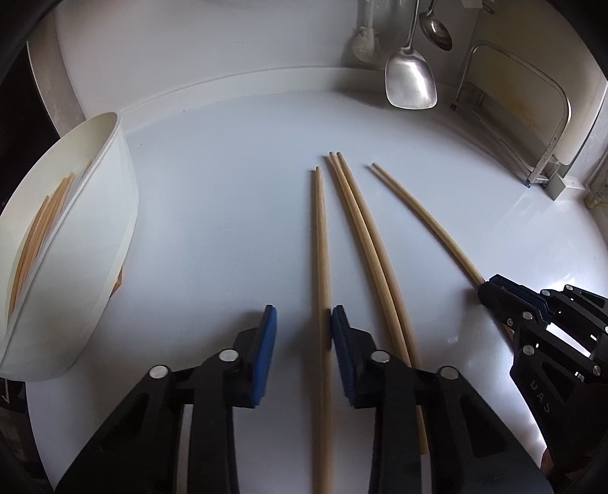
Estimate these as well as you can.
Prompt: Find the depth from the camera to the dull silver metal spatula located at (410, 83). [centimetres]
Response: 23.3

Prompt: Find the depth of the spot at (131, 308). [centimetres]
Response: 12.9

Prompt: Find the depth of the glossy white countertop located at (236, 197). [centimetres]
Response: 17.9

